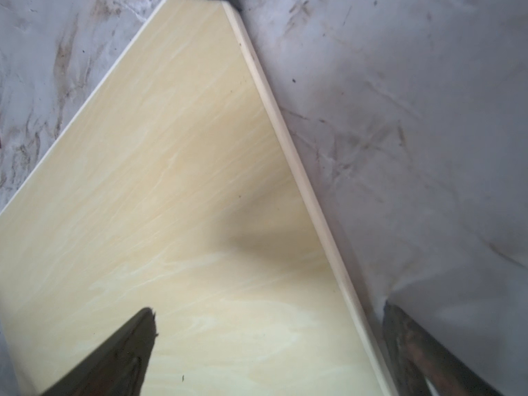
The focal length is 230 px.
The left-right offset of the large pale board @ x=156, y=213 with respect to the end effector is 2.8 inches left.
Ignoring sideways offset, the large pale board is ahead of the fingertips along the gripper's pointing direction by 2.3 inches.
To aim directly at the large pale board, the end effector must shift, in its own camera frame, up.
